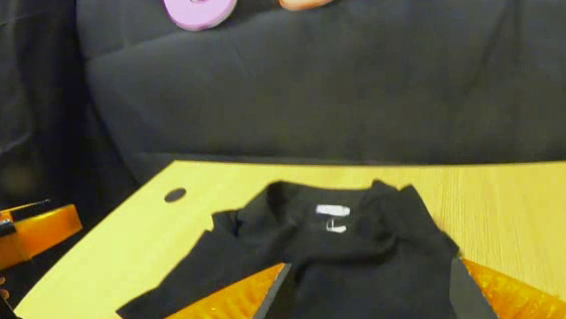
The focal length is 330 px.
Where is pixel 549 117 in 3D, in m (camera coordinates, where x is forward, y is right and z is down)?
(0.404, 0.423, -0.081)

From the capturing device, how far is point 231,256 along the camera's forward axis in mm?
457

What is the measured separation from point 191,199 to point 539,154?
66.9 cm

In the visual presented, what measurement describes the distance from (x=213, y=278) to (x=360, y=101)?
407 millimetres

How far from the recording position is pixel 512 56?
39.9 centimetres

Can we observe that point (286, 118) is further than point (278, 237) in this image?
Yes

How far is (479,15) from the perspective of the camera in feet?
1.31

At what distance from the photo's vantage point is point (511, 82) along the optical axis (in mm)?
417

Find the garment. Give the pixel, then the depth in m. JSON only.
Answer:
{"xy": [355, 289], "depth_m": 0.338}

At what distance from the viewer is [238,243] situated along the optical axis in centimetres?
47.8

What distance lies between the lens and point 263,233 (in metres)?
0.48

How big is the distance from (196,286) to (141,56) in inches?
25.12

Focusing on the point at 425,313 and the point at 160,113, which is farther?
the point at 160,113

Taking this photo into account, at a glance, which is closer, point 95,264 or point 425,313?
point 425,313

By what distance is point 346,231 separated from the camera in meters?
0.43

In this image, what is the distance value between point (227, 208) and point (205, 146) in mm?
260

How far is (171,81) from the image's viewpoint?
74.5 cm

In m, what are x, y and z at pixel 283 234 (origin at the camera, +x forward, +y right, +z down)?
(0.474, -0.003, 0.123)
